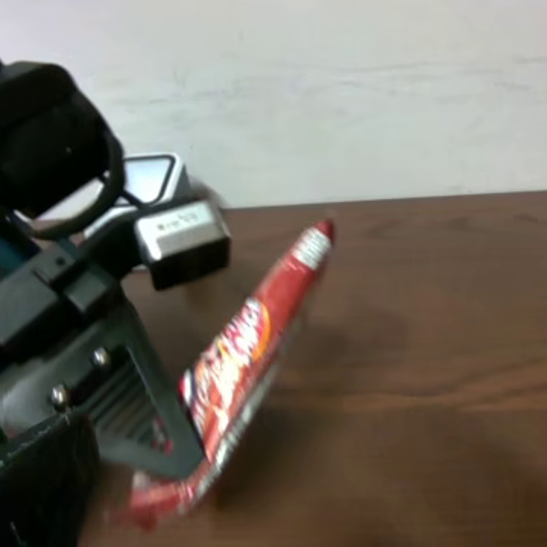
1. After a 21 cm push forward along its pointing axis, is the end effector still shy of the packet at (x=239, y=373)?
no
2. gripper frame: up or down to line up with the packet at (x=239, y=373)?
down
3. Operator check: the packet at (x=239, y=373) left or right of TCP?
left
